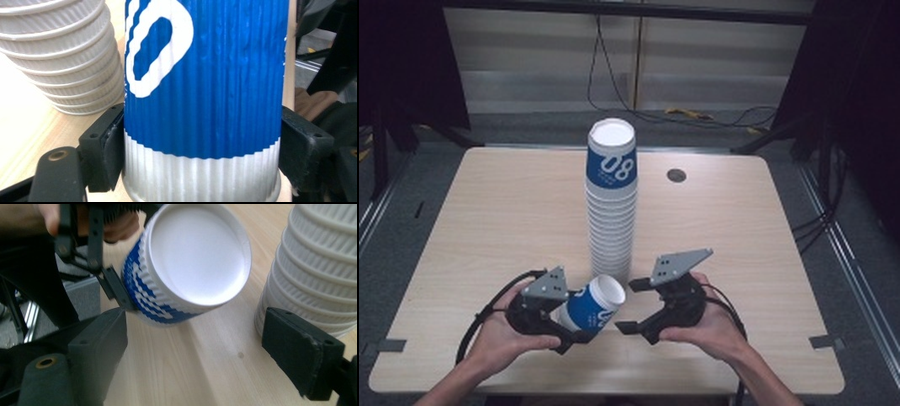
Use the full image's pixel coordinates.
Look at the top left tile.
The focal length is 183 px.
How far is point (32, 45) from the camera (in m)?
0.103
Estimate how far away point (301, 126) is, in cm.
6.5
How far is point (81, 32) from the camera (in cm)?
11.2
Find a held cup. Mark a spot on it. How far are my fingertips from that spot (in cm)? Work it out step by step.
Where the fingertips would meet: pixel (194, 113), depth ≈ 11.4 cm
Held cup: pixel (202, 97), depth ≈ 5.2 cm
Ahead = object depth − fingertip depth = 5.2 − 11.4 = -6.2 cm
Right of the fingertips ≈ -0.3 cm
Down from the fingertips ≈ -0.9 cm
Straight-line distance = √(ahead² + right² + down²) = √((-6.2)² + (-0.3)² + (-0.9)²) = 6.3 cm
